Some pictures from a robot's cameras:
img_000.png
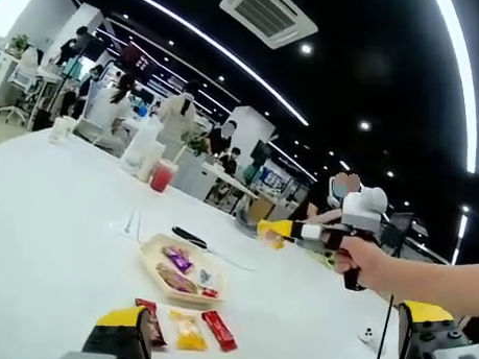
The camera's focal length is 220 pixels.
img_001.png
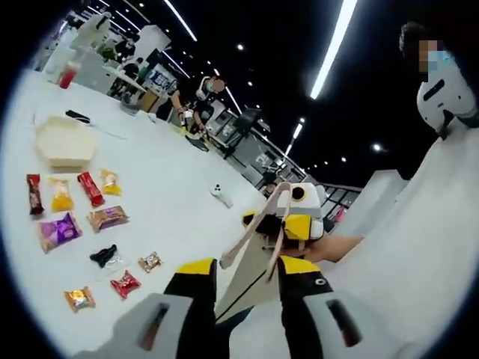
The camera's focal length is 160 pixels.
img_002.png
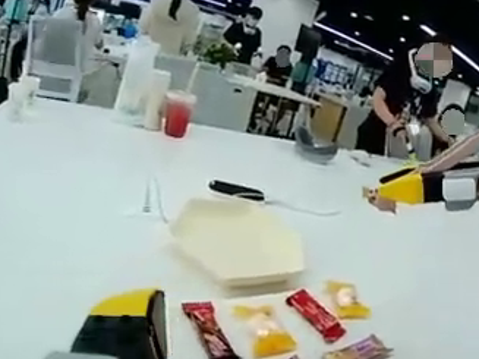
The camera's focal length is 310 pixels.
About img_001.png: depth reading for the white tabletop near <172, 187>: 19.4 inches.
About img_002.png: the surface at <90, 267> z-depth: 14.1 inches.
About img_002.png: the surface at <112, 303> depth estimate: 3.9 inches.
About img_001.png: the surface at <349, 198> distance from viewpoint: 157.5 inches.
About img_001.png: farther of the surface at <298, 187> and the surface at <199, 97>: The surface at <199, 97>.
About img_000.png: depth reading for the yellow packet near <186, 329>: 10.8 inches.
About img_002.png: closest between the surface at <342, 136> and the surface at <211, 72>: The surface at <211, 72>.
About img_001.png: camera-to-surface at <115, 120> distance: 19.5 inches.
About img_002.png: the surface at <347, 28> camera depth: 198.2 inches.
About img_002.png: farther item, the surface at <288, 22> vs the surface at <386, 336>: The surface at <288, 22>.
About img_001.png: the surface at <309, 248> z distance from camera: 9.9 inches.
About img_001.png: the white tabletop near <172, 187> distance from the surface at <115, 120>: 18.1 inches.
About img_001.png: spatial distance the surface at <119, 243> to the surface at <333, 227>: 119.5 inches.
